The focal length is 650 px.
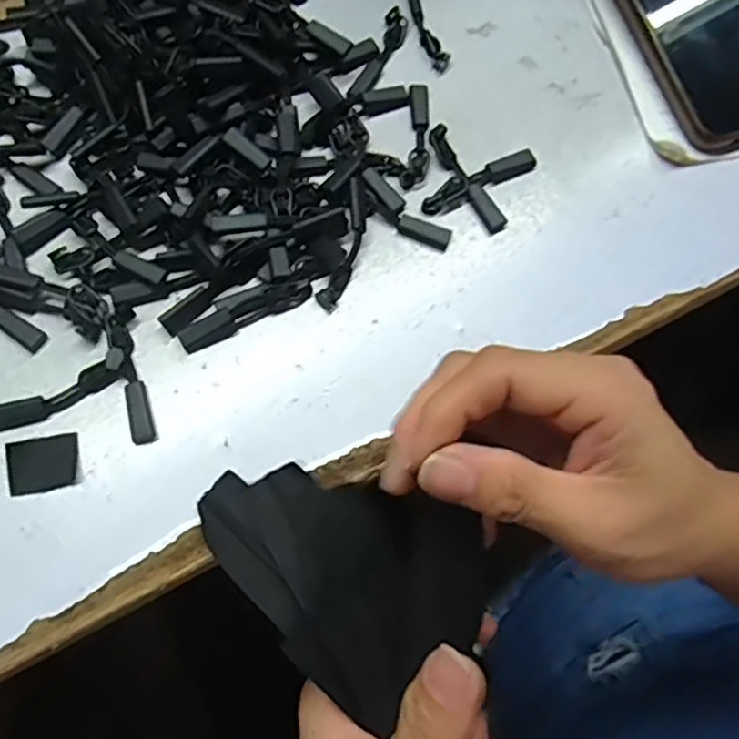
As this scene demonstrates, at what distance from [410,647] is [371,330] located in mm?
122

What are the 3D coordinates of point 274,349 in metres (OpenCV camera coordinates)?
(-0.040, -0.009, 0.269)

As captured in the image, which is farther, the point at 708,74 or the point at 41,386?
the point at 708,74

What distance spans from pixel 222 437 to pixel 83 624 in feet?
0.272

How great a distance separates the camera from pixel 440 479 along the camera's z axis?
0.197m

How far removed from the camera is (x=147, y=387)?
0.259 m

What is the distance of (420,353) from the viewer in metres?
0.271

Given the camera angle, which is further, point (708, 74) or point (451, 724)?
point (708, 74)

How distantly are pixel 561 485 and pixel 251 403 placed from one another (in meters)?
0.124

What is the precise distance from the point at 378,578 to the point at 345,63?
0.238m

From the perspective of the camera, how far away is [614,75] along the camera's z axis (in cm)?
32.2

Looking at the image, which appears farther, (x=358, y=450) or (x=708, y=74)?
(x=708, y=74)

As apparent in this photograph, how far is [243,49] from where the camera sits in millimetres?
283

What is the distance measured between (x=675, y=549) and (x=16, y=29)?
0.360m

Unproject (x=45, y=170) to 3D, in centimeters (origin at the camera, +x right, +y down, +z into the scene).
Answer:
(-14.8, -9.1, 28.7)

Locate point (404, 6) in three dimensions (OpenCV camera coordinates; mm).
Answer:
(18, -185, 325)

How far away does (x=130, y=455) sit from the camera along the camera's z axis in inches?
9.89

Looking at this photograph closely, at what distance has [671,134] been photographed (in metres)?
0.310

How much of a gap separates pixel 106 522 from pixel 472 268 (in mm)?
182

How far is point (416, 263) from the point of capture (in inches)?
11.23

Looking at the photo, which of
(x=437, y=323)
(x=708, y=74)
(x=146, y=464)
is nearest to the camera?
(x=146, y=464)

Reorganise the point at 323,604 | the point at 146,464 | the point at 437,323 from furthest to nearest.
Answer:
the point at 437,323
the point at 146,464
the point at 323,604

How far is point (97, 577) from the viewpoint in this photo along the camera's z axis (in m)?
0.237
